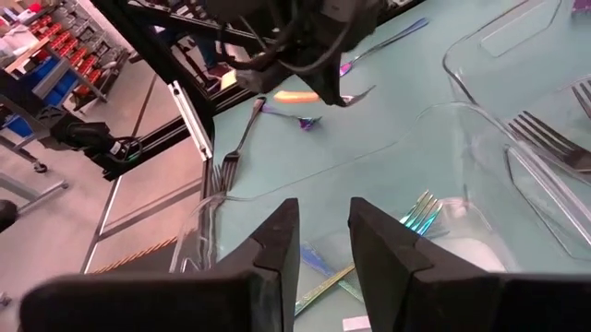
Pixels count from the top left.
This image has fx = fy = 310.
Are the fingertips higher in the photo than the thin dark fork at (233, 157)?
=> no
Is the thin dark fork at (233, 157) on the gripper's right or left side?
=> left
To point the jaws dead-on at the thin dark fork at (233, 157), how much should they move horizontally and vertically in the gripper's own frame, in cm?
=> 10.7 to the left, 9.8 down
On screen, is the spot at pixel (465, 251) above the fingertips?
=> no
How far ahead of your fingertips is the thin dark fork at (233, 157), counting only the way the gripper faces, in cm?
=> 34.6
